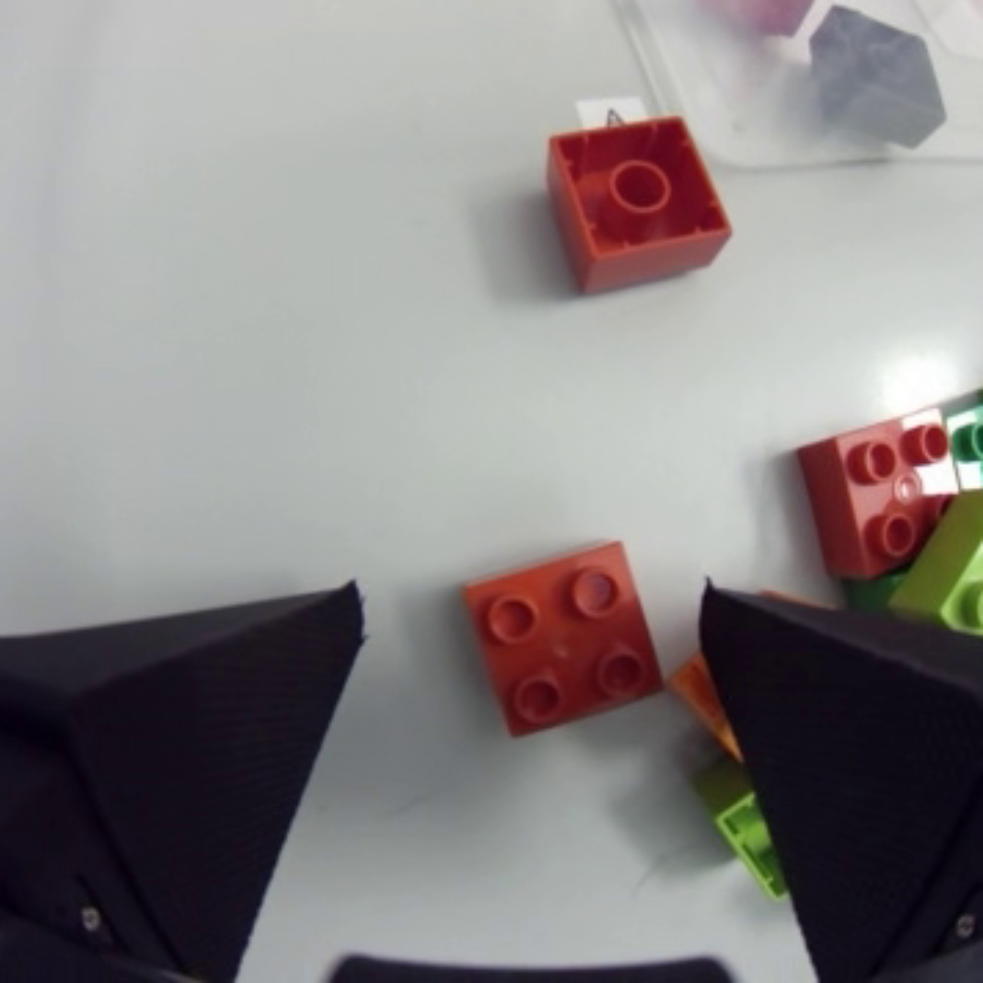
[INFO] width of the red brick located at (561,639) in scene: 3.0 centimeters
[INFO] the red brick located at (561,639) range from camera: 11.2 centimeters
